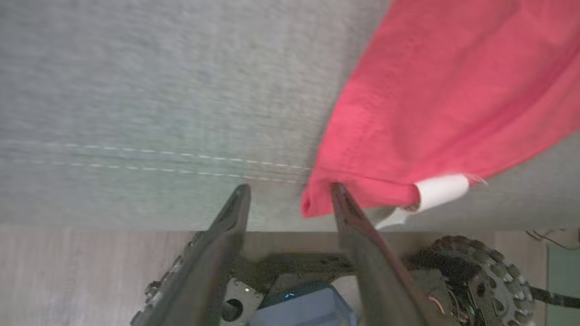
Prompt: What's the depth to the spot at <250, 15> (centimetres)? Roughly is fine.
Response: It's about 8 cm away.

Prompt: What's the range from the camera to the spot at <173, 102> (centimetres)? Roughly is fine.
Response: Maybe 9 cm.

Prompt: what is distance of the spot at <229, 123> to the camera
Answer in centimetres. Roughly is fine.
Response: 10 cm or so.

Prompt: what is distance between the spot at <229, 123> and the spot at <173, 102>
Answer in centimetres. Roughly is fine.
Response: Estimated: 2 cm.

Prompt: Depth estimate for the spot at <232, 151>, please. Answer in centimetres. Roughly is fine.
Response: The camera is 10 cm from the spot at <232, 151>.

